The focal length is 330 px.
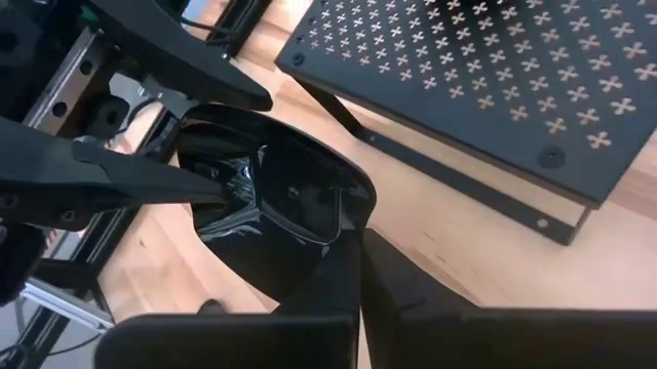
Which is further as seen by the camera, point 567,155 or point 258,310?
point 258,310

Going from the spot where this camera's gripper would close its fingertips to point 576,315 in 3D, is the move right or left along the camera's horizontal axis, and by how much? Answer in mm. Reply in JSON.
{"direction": "right", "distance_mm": 17}

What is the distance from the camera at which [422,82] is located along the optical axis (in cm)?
18.2

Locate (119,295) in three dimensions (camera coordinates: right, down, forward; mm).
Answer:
(-308, 162, 494)

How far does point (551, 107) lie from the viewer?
0.475 ft

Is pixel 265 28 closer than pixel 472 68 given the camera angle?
No

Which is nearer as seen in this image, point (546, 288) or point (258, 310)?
point (546, 288)

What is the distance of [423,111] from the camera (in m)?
0.18

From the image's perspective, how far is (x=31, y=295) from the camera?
46.3cm

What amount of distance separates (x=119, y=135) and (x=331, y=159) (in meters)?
0.66

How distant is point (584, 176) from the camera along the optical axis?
0.13 metres

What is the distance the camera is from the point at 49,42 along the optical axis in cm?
12.6

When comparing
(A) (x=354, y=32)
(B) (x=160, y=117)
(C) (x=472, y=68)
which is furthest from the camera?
(B) (x=160, y=117)

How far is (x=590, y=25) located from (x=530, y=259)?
165mm

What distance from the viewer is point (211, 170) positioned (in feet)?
0.48

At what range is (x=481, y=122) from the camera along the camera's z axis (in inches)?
6.24

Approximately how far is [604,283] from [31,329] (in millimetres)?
777

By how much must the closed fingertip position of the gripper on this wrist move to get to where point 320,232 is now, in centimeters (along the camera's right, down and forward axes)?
(-1.3, 0.0, 2.8)

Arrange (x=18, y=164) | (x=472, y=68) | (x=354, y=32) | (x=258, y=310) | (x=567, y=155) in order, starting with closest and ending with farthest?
1. (x=18, y=164)
2. (x=567, y=155)
3. (x=472, y=68)
4. (x=354, y=32)
5. (x=258, y=310)

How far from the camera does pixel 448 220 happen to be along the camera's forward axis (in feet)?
0.94

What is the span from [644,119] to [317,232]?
0.13 metres

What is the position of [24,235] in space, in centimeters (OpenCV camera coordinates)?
(-12.8, 2.0, 14.0)

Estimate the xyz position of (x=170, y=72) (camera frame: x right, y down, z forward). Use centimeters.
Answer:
(-6.3, -4.7, 13.5)

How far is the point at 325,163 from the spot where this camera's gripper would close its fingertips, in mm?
35

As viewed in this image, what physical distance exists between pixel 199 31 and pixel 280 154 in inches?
22.80

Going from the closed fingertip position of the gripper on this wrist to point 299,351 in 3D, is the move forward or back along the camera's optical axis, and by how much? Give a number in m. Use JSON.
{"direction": "back", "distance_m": 0.073}

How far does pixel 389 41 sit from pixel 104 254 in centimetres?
55.5
